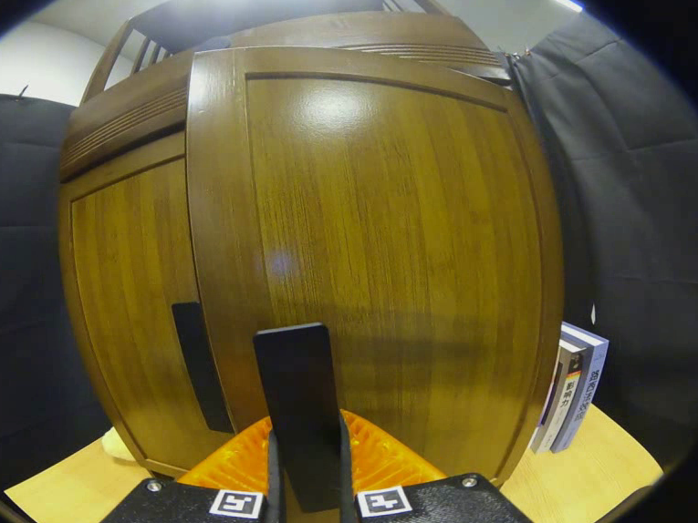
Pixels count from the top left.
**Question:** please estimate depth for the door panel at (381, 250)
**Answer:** That's 14.7 centimeters.

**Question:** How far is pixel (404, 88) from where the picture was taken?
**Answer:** That's 14.6 centimeters.

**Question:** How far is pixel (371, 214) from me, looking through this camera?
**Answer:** The camera is 14.6 centimeters from pixel (371, 214).

